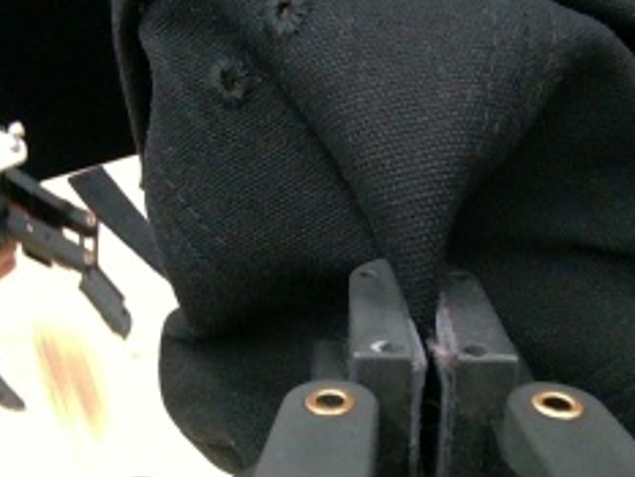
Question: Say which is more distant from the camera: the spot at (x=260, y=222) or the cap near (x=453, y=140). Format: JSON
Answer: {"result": "spot at (x=260, y=222)"}

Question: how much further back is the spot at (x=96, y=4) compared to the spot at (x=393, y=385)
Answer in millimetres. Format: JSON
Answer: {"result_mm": 1068}

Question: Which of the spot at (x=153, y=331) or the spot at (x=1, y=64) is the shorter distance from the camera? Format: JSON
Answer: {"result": "spot at (x=153, y=331)"}

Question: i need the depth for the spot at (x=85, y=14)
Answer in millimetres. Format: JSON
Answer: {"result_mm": 1143}

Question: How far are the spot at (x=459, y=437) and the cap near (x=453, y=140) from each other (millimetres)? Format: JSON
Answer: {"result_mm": 43}

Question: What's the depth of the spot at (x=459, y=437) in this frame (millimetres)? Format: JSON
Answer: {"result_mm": 77}

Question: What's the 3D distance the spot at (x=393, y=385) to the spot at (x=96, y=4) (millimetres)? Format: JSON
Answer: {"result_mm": 1236}

